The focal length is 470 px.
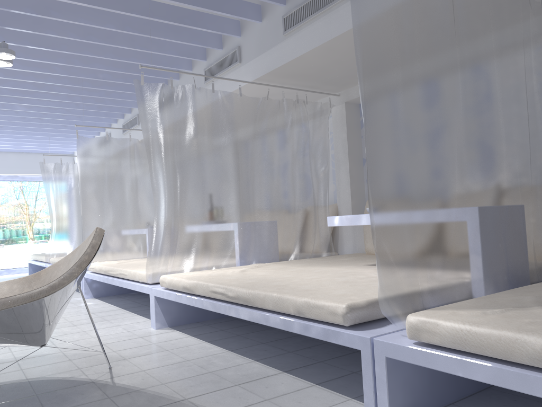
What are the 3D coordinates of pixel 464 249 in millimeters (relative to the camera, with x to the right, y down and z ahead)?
(835, 197, 2020)

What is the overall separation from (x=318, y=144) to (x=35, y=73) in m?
3.30

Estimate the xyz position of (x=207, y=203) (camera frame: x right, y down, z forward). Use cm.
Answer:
(-51, 0, 378)

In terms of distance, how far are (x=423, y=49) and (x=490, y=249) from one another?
0.94 metres

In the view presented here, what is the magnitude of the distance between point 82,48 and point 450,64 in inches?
146

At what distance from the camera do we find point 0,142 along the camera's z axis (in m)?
8.69

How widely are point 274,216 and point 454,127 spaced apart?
7.52 ft

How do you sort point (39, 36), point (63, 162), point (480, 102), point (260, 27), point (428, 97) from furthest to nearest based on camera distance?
point (63, 162) > point (39, 36) > point (260, 27) > point (480, 102) > point (428, 97)

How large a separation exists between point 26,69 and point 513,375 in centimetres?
517

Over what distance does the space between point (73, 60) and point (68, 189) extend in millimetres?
3053

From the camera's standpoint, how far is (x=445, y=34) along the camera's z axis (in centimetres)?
205

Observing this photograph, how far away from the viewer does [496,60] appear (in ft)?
7.44

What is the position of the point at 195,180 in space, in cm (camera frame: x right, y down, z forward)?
(-60, -18, 374)

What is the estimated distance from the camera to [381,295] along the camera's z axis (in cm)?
167

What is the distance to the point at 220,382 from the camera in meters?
2.18

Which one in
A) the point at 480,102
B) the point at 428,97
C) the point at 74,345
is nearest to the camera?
the point at 428,97

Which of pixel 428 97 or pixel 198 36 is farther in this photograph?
pixel 198 36

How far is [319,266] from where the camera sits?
334 centimetres

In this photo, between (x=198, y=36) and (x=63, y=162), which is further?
(x=63, y=162)

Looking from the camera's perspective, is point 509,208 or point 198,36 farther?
point 198,36

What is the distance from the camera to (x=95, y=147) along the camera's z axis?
5469mm

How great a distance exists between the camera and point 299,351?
2636mm

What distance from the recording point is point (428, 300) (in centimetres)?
187
